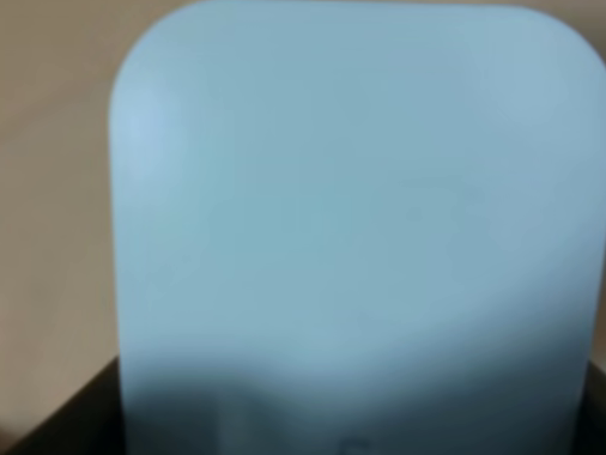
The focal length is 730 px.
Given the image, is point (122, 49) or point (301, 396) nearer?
point (301, 396)

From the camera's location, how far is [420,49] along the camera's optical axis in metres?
0.080

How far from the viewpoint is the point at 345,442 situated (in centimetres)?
8.9

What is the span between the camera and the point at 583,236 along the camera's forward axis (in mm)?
83

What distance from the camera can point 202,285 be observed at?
8.6cm

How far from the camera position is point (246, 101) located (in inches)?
3.19

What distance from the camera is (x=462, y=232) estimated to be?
0.274ft

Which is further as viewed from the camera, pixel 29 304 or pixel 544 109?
pixel 29 304

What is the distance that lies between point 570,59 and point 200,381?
0.056 m

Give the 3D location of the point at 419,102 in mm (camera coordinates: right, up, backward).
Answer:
(13, 14, -81)

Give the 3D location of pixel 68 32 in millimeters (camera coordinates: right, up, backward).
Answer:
(-86, 72, -269)

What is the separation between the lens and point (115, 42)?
0.265m

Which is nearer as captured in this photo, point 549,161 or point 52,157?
point 549,161

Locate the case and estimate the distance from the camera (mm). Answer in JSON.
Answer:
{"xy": [358, 226], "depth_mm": 84}

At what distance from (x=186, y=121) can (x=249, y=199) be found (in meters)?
0.011

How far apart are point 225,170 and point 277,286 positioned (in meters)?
0.015

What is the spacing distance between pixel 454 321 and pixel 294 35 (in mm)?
38

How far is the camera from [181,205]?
0.084m
